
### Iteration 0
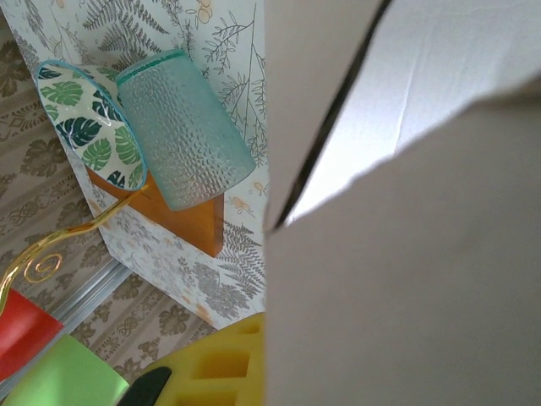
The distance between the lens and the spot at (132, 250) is 61.6 cm.

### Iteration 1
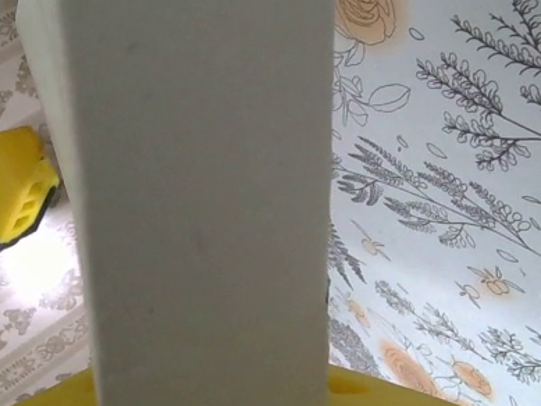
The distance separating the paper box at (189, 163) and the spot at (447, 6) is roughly 9.8 cm.
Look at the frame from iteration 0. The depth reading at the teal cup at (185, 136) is 21.9 cm.
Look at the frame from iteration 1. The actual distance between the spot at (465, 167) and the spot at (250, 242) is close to 11.4 cm.
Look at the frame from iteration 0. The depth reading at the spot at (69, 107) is 30.8 cm.
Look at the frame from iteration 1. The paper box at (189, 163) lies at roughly 5.1 cm from the camera.
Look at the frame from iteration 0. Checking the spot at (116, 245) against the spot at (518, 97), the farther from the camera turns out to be the spot at (116, 245).
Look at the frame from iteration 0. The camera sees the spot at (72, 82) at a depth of 29.0 cm.
